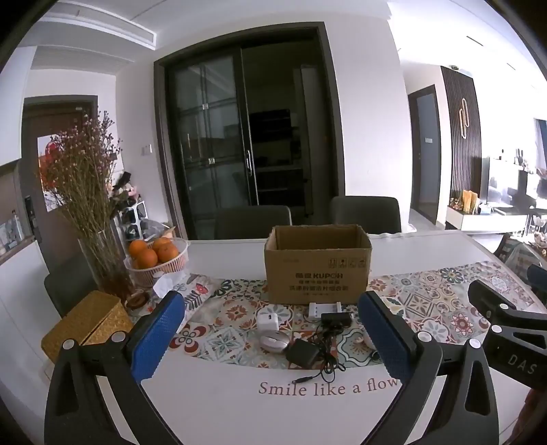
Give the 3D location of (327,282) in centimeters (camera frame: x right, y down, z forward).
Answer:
(12.4, 10.9, 44.1)

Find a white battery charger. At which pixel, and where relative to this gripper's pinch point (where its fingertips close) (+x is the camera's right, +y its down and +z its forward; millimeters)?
[323,310], offset (120, 142, 319)

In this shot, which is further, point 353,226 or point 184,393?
point 353,226

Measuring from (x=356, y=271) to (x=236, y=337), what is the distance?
0.960 ft

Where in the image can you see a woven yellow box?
(85, 325)

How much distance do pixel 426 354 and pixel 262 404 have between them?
1.054 ft

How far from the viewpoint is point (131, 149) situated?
5.388 ft

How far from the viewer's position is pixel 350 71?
1170 mm

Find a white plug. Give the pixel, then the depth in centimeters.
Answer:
[267, 321], 39.6 centimeters

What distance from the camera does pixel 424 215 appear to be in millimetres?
2891

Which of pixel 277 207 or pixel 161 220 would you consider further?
pixel 161 220

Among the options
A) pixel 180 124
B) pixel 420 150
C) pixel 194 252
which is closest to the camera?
pixel 194 252

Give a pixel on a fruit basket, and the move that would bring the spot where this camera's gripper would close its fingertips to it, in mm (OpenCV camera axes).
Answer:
[159, 260], offset (-361, 55, 479)

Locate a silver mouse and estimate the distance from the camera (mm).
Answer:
(272,343), 359 mm

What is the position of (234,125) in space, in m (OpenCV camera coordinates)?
(-0.305, -0.893, 1.580)

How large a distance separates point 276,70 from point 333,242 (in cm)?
189.6

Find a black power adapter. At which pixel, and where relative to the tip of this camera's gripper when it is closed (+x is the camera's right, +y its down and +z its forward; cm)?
(303, 353), offset (5.7, 17.9, 19.8)

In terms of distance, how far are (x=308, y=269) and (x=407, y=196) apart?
60.73 inches

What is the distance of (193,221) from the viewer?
6.517 feet

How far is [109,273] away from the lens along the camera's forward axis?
0.462 m

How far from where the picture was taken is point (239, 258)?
0.743m

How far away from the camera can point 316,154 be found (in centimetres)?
167.9

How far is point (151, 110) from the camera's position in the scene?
1478 millimetres
